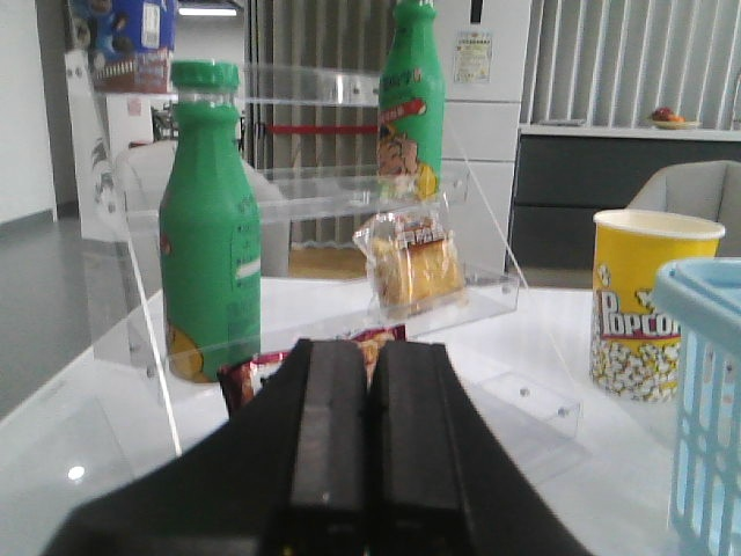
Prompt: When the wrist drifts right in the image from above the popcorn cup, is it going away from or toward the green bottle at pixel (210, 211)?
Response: Away from.

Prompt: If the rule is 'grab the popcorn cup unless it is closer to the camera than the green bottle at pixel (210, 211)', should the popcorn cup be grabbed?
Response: Yes.

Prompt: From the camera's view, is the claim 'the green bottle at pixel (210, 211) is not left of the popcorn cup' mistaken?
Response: Yes.

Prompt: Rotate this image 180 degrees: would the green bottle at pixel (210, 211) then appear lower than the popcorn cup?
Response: Yes.

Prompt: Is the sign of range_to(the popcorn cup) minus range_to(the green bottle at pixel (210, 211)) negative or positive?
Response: Positive.

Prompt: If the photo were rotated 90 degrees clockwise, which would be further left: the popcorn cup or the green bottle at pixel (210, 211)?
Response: The popcorn cup.

